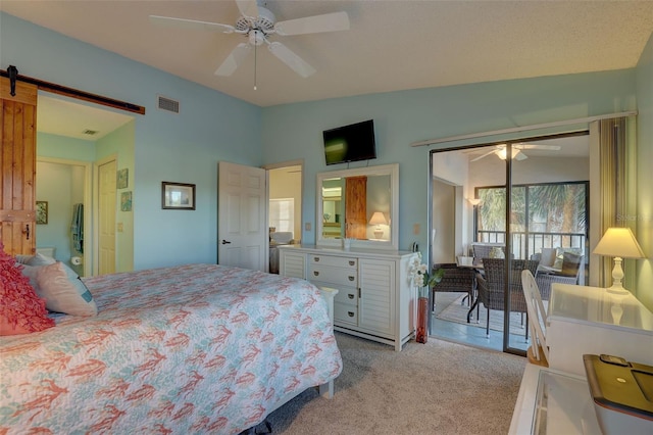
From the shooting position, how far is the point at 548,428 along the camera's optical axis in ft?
3.43

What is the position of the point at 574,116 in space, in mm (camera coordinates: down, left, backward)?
(-869, -2147, -2625)

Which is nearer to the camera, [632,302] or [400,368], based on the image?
[632,302]

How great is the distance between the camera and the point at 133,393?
1223mm

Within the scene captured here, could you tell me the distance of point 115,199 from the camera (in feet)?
12.5

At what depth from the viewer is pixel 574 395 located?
4.04 ft

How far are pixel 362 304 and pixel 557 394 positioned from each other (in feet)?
6.85

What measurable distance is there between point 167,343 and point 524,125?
3.28m

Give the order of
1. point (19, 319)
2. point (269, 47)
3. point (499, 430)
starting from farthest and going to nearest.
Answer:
point (269, 47), point (499, 430), point (19, 319)

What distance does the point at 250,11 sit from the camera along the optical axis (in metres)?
1.93

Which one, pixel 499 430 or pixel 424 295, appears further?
pixel 424 295

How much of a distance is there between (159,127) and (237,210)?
1.40 meters

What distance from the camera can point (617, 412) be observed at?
2.60 ft

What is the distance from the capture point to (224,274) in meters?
2.39

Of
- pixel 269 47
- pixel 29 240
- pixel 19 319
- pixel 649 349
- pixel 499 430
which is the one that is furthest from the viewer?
pixel 29 240

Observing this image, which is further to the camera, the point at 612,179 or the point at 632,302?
the point at 612,179

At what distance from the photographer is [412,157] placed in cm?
347

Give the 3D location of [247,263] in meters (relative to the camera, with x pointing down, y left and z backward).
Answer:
(0.68, 1.16, -4.45)

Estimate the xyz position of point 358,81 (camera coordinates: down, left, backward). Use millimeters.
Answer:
(-1516, -358, -3381)

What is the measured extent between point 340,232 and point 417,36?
92.7 inches

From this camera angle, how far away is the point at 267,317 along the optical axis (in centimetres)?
174

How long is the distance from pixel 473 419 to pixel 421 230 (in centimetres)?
186

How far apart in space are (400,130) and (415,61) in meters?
0.83
